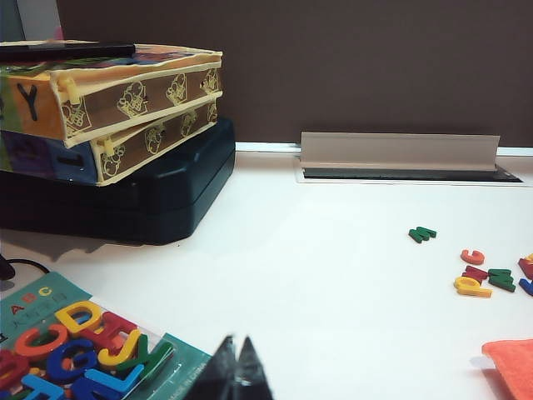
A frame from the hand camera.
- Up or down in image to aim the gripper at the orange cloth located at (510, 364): down
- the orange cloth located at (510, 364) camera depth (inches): 10.8
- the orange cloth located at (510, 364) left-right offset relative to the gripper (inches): right by 7.1
